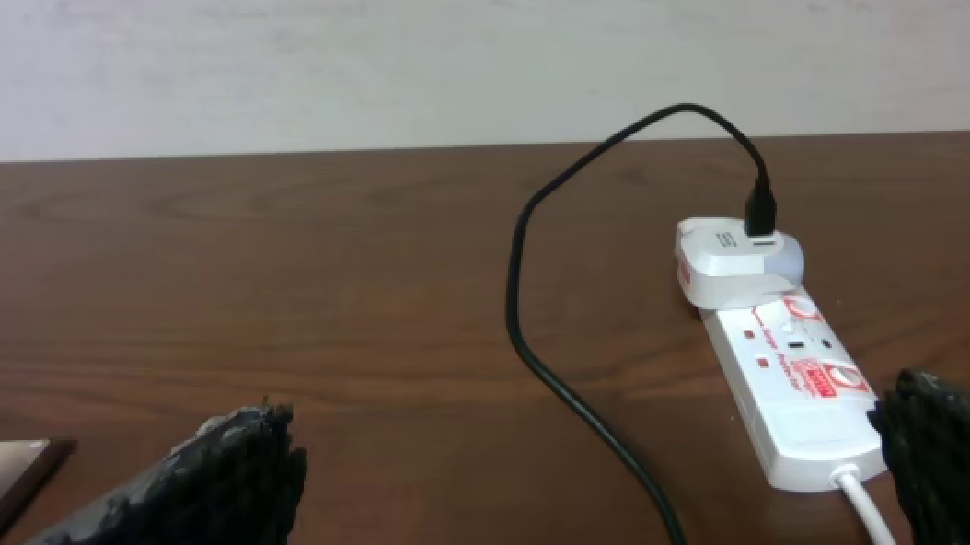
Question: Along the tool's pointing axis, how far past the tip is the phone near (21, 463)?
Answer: 5.2 inches

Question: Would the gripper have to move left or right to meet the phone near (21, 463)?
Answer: left

